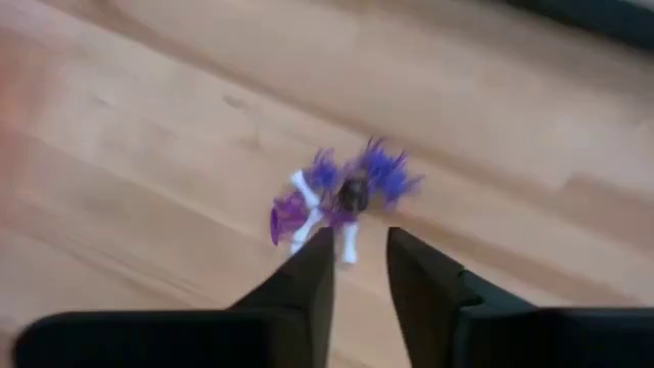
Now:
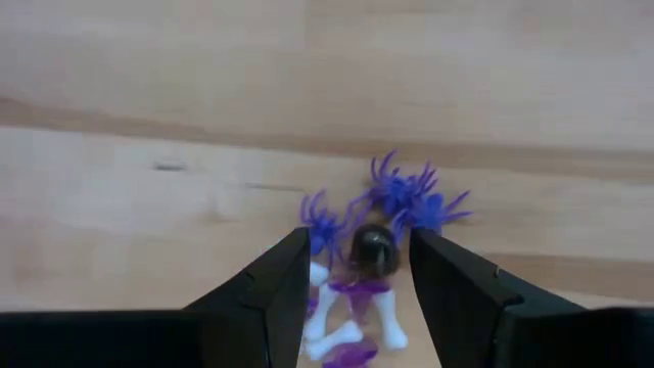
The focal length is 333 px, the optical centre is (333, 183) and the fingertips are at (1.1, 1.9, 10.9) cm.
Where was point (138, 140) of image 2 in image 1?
[217, 80]
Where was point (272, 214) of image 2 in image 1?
[294, 152]
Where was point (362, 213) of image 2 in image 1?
[353, 169]
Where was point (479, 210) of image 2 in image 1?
[427, 190]
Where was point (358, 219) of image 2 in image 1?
[350, 172]
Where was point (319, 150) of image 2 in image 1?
[337, 122]
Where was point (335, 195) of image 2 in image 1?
[339, 153]
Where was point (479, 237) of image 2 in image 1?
[422, 207]
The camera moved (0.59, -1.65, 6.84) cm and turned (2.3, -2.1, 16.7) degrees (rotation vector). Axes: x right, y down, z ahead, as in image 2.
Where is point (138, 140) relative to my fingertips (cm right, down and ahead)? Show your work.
Same point in image 1: (217, 80)
Lens distortion: small
Corrected for the turn = (217, 80) rotated by (-2.3, 2.1, -16.7) degrees = (209, 130)
Parallax in x = 209 - 138 = 71 px
Pixels from centre = 209 - 333 = -124 px
Depth = (focal length * move right - pixels from centre * move ahead) / parallax = (333 * 0.59 - (-124) * 6.84) / 71 = (196.47 - (-848.16)) / 71 = 1044.63 / 71 = 14.7 cm
Right of the camera = (x - centre x) * depth / focal length = (138 - 333) * 14.7 / 333 = -8.6 cm
Down from the camera = (y - centre y) * depth / focal length = (140 - 183) * 14.7 / 333 = -1.9 cm
From the fingertips = (right, down, depth) - fingertips = (-8.6, -1.9, 14.7) - (1.1, 1.9, 10.9) = (-9.7, -3.8, 3.8) cm
Would the fingertips close on that exact spot? no
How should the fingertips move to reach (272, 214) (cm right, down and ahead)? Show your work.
Same point in image 1: (294, 152)
Lens distortion: small
Corrected for the turn = (294, 152) rotated by (-2.3, 2.1, -16.7) degrees = (301, 176)
Parallax in y = 176 - 214 = -38 px
Pixels from centre = 176 - 183 = -7 px
Depth = (focal length * move down - pixels from centre * move ahead) / parallax = (333 * (-1.65) - (-7) * 6.84) / (-38) = (-549.45 - (-47.88)) / (-38) = -501.57 / (-38) = 13.2 cm
Right of the camera = (x - centre x) * depth / focal length = (272 - 333) * 13.2 / 333 = -2.4 cm
Down from the camera = (y - centre y) * depth / focal length = (214 - 183) * 13.2 / 333 = 1.2 cm
From the fingertips = (right, down, depth) - fingertips = (-2.4, 1.2, 13.2) - (1.1, 1.9, 10.9) = (-3.5, -0.7, 2.3) cm
Would the fingertips close on that exact spot? no
